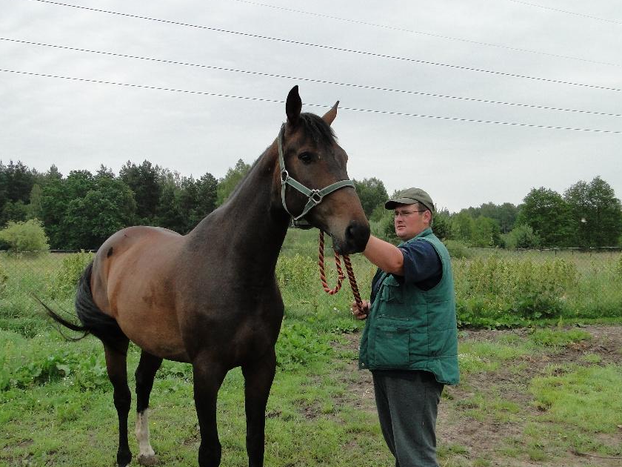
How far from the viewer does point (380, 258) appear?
2.06m

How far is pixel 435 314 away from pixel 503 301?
29.5 feet

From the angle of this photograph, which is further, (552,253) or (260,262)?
(552,253)

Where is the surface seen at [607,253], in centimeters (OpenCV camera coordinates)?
(778, 50, 1245)

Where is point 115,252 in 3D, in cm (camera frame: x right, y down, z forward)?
(-167, 16, 389)

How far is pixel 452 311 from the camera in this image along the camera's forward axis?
235 centimetres

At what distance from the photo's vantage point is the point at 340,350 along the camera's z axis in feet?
24.2

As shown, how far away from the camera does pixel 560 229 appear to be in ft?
155

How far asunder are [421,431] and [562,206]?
5276cm

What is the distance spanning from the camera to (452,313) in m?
2.36

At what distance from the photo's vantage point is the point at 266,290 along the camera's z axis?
8.52 feet

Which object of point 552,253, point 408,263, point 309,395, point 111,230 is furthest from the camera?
point 111,230

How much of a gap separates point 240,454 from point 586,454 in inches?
114

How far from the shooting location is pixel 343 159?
7.27 feet

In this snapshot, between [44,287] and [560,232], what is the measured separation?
4831 centimetres

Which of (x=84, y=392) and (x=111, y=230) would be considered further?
(x=111, y=230)

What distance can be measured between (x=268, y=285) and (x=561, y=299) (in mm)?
9953

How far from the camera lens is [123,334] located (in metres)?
3.91

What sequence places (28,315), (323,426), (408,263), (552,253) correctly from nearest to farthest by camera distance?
(408,263) < (323,426) < (28,315) < (552,253)

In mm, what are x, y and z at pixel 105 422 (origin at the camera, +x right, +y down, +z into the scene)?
(-2023, 1859, 4527)

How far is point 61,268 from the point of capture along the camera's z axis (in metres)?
10.7

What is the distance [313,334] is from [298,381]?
216cm

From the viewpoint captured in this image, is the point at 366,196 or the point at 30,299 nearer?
the point at 30,299
